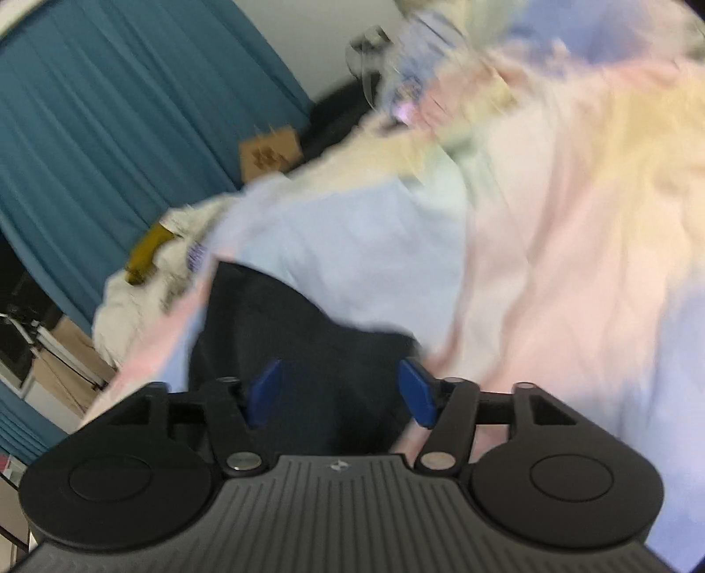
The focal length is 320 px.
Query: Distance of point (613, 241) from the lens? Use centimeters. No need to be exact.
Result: 19 cm
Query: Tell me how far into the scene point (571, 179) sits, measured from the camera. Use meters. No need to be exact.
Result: 0.22 m
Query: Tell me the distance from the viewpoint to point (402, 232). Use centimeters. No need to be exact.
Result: 25 cm
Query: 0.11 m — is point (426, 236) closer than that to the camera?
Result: no
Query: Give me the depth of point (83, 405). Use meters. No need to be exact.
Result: 1.25 m
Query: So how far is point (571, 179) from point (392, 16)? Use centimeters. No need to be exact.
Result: 128 cm
